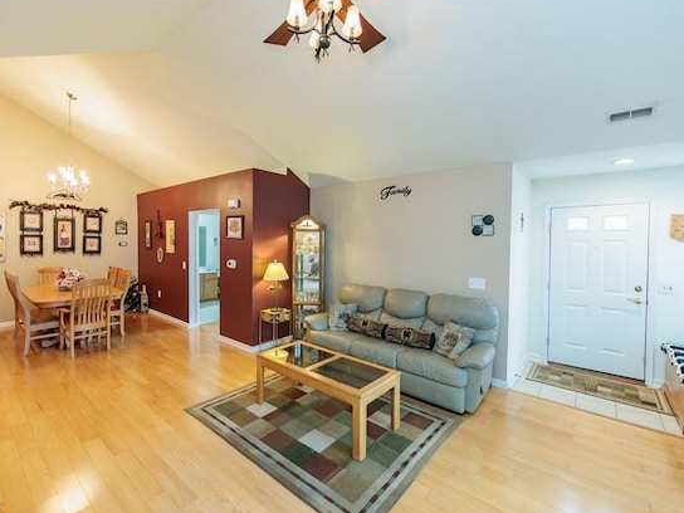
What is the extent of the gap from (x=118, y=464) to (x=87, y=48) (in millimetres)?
3477

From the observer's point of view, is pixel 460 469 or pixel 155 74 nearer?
pixel 460 469

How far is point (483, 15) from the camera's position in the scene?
2.17 meters

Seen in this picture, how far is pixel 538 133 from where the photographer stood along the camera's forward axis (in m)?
2.97

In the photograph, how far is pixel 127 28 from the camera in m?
2.76

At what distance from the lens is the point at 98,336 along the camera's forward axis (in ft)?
15.8

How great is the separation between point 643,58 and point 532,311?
299 centimetres

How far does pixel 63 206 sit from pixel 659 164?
8780mm

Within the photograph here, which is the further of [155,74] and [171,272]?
[171,272]

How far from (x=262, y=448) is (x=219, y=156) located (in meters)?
4.02

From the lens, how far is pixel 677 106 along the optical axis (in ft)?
8.03

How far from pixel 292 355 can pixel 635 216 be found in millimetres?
3995

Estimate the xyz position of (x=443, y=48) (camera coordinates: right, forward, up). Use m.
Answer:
(0.75, 2.44, 1.56)

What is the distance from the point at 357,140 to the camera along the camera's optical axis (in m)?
3.68

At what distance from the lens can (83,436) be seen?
2.47m

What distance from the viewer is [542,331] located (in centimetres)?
429

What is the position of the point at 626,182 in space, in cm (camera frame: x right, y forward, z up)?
(317, 373, 82)

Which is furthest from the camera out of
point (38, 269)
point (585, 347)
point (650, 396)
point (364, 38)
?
point (38, 269)

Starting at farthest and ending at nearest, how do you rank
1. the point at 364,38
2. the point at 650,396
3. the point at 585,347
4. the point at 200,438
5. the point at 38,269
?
1. the point at 38,269
2. the point at 585,347
3. the point at 650,396
4. the point at 200,438
5. the point at 364,38

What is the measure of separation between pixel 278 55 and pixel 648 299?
180 inches

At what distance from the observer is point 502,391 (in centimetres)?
348

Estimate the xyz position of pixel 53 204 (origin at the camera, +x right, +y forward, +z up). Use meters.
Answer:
(-5.29, 5.77, 0.96)

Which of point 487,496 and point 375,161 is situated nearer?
point 487,496
